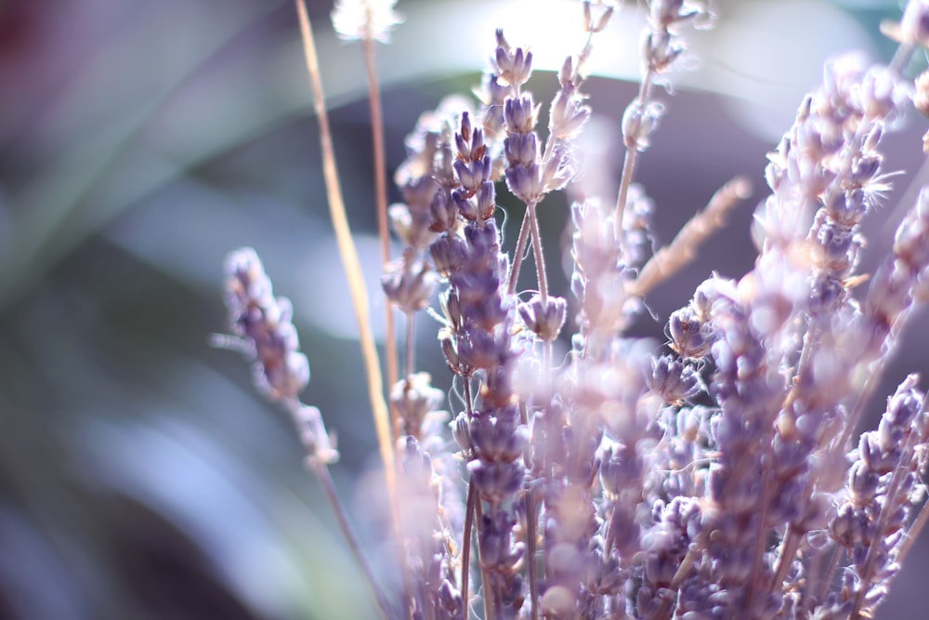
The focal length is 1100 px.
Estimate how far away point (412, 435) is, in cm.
22.3
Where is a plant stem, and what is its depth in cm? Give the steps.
Position in the image: (380, 202)
Edge pixels: (369, 5), (395, 440)
Apparent size = √((395 - 369)² + (440 - 5)²) = 436 px
True size ≈ 10.0 cm
Distance = focal length · true size / apparent size = 1100 · 10.0 / 436 = 25.2 cm
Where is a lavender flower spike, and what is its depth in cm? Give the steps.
Position in the image: (265, 327)
Edge pixels: (235, 251), (291, 400)
Apparent size = √((291 - 235)² + (400 - 251)²) = 159 px
True size ≈ 3.3 cm
Distance = focal length · true size / apparent size = 1100 · 3.3 / 159 = 22.8 cm
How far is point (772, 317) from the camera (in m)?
0.172
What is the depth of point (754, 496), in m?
0.186
